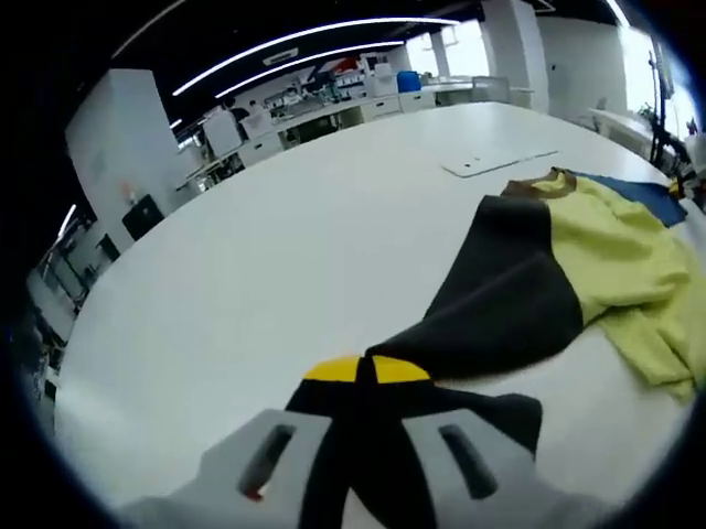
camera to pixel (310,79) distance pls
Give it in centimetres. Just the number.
465.5

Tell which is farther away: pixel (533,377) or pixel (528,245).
pixel (528,245)

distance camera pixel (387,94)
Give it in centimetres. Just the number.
191.4

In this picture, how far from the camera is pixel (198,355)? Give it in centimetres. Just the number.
17.3

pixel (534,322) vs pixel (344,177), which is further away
pixel (344,177)

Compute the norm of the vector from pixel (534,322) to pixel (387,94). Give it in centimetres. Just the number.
248.7

